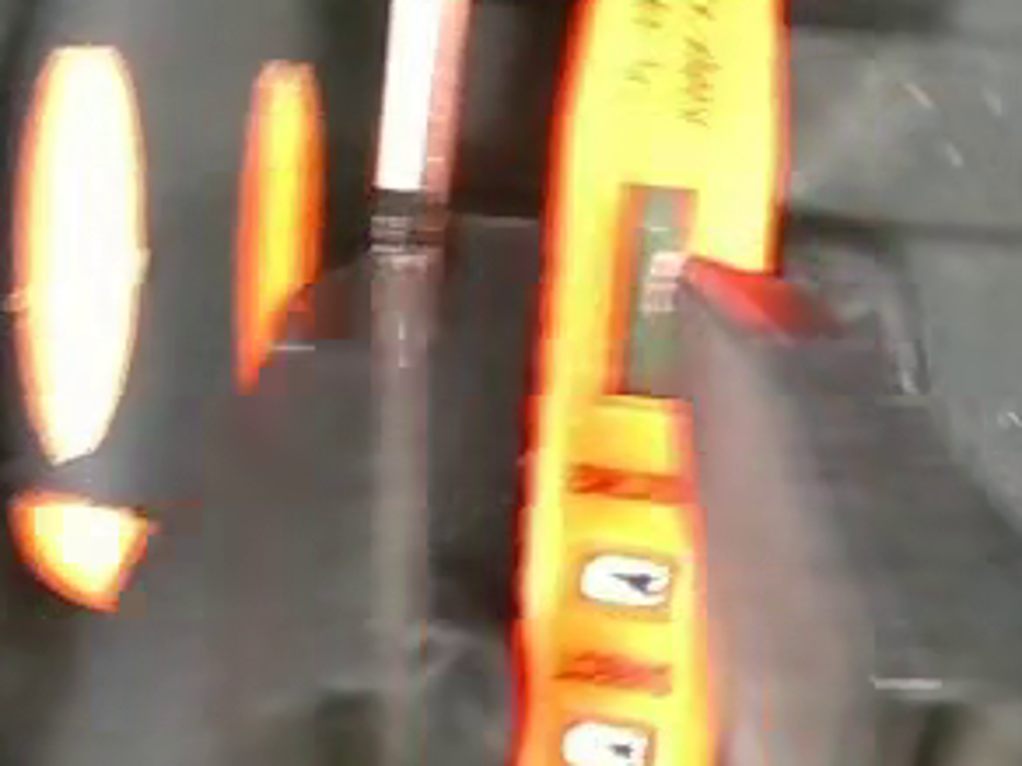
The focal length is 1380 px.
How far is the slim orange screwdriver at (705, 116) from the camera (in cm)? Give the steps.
True span ~ 1.7 cm
Edges: (566, 103), (786, 125)
Span in the image = sqrt((786 - 566)**2 + (125 - 103)**2) = 221 px
Distance = focal length * true span / span in the image = 1380 * 1.7 / 221 = 10.6 cm
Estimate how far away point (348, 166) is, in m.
0.12
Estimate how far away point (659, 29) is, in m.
0.11
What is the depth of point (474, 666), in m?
0.11
